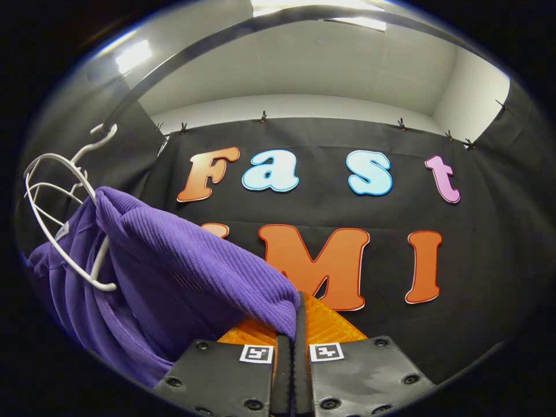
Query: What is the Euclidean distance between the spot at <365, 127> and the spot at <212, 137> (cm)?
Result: 48.1 cm
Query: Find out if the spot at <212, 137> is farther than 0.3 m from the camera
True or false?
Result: True
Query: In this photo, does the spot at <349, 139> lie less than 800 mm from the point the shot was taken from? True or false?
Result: True
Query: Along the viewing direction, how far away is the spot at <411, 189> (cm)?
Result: 37.6 cm
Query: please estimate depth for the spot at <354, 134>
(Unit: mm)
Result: 466 mm
